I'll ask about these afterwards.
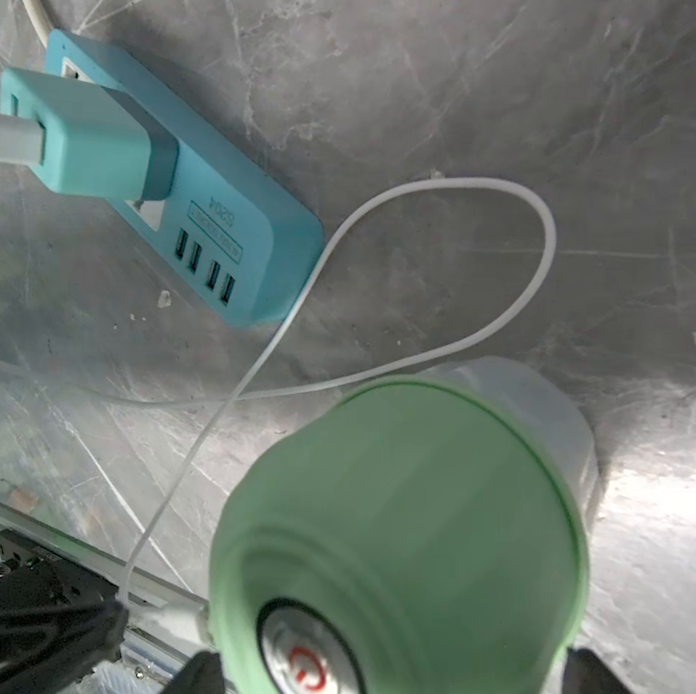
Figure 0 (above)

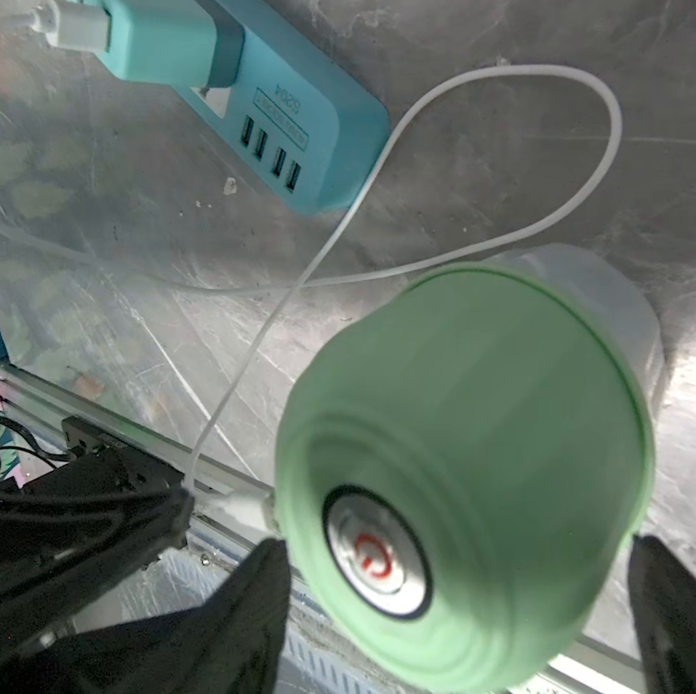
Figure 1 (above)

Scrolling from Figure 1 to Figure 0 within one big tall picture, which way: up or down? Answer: up
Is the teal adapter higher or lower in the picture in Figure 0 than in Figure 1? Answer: lower
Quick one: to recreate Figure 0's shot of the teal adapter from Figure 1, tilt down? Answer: no
